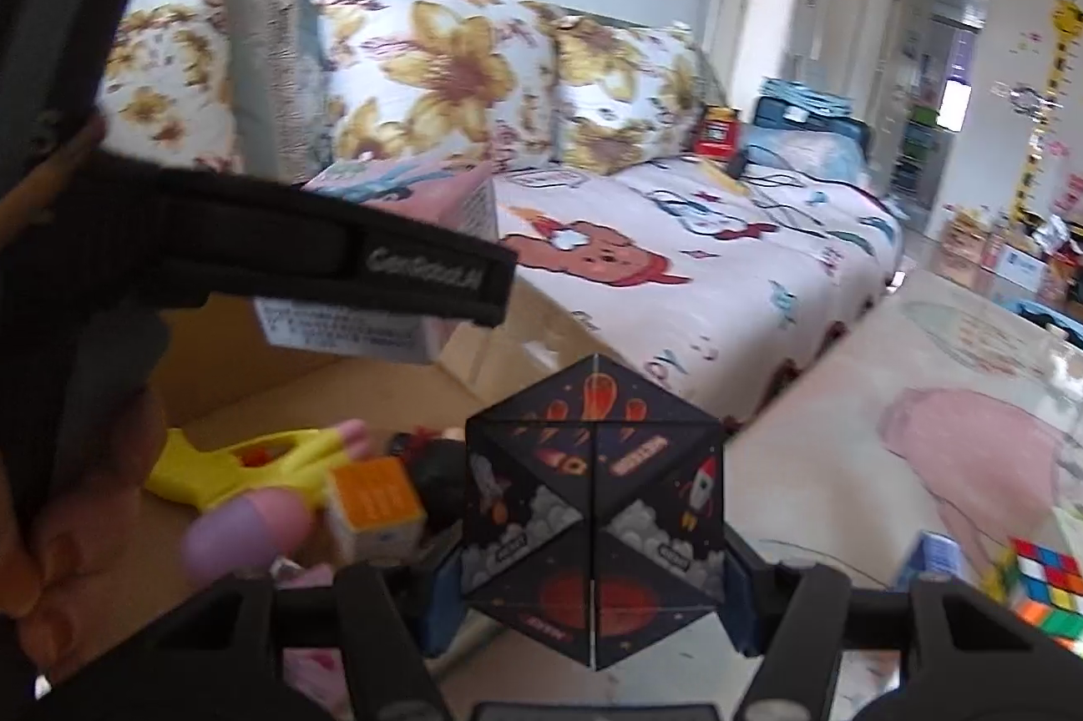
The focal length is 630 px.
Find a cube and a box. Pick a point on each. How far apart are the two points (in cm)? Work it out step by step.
Cube: at (596, 476), depth ≈ 10.8 cm
Box: at (433, 194), depth ≈ 19.7 cm
Gap in the image plane ≈ 9.7 cm
Depth gap = 19.7 - 10.8 = 8.9 cm
Straight-line distance = sqrt(gap in the image plane^2 + depth gap^2) = sqrt(9.7^2 + 8.9^2) = 13.2 cm
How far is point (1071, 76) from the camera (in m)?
2.751
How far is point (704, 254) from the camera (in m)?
1.055
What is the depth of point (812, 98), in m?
1.768
